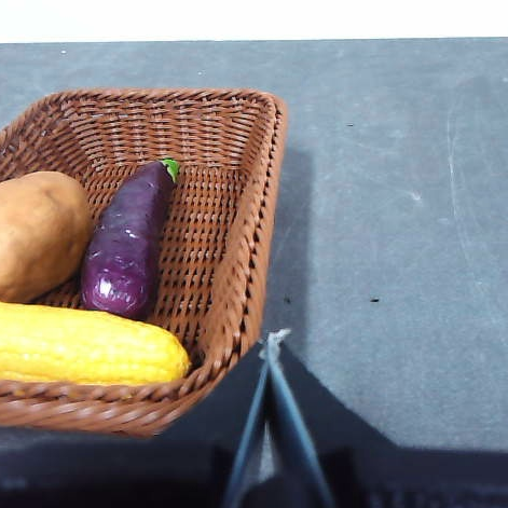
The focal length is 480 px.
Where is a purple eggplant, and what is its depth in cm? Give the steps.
Position in the image: (128, 241)
Edge pixels: (96, 228), (160, 240)
Apparent size = √((160 − 96)² + (240 − 228)²) = 65 px
Physical size ≈ 3.4 cm
Distance from the camera = focal length × physical size / apparent size = 480 × 3.4 / 65 = 25.1 cm
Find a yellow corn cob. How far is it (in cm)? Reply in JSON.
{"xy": [45, 343], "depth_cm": 20.5}
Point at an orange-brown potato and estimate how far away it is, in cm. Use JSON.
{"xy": [16, 236], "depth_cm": 23.8}
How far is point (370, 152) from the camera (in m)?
0.43
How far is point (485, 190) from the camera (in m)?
0.38
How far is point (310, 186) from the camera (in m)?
0.39
